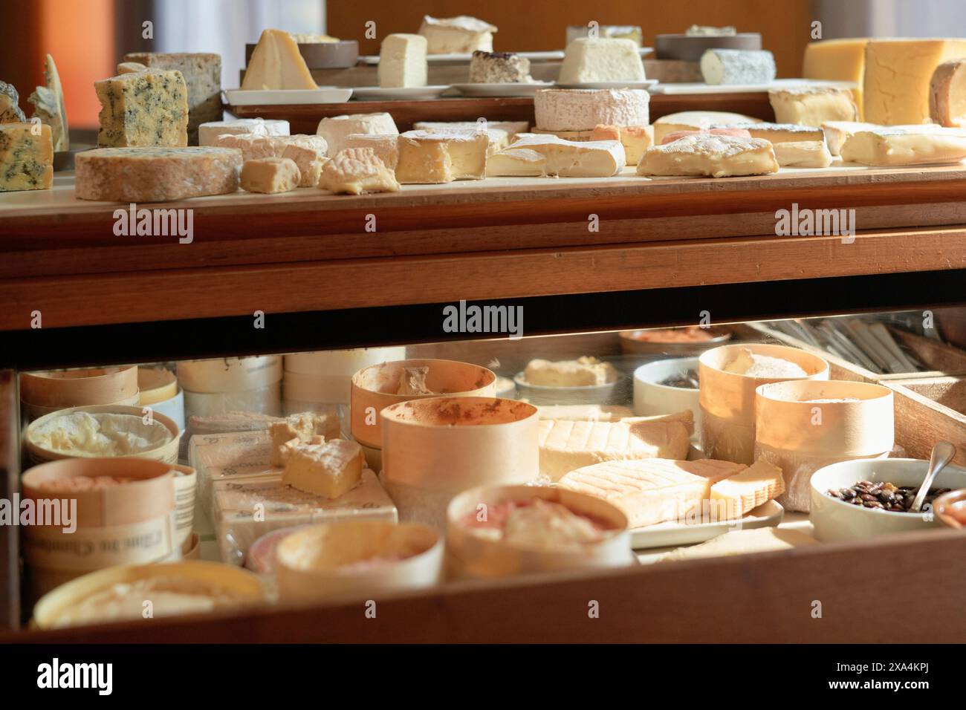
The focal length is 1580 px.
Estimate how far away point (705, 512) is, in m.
1.174
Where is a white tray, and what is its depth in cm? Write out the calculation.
Pixel: (702, 529)
Endpoints: (631, 541), (783, 514)
Size in pixels = √((783 − 631)² + (541 − 514)²) = 154 px
Physical size ≈ 11.3 cm
Distance = focal length × physical size / size in pixels = 1580 × 11.3 / 154 = 115.9 cm
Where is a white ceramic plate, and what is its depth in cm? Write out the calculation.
Pixel: (747, 87)
Endpoints: (654, 90), (855, 83)
Size in pixels = √((855 − 654)² + (90 − 83)²) = 201 px
Physical size ≈ 20.8 cm
Distance = focal length × physical size / size in pixels = 1580 × 20.8 / 201 = 163.5 cm
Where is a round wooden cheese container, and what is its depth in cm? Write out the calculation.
Pixel: (136, 574)
Endpoints: (38, 601), (252, 574)
Size in pixels = √((252 − 38)² + (601 − 574)²) = 216 px
Physical size ≈ 13.4 cm
Distance = focal length × physical size / size in pixels = 1580 × 13.4 / 216 = 98.0 cm
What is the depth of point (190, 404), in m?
1.326
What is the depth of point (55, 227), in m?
1.082
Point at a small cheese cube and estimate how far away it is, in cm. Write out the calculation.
Pixel: (143, 109)
Endpoints: (99, 116), (186, 105)
Size in pixels = √((186 − 99)² + (116 − 105)²) = 88 px
Physical size ≈ 7.3 cm
Distance = focal length × physical size / size in pixels = 1580 × 7.3 / 88 = 131.1 cm
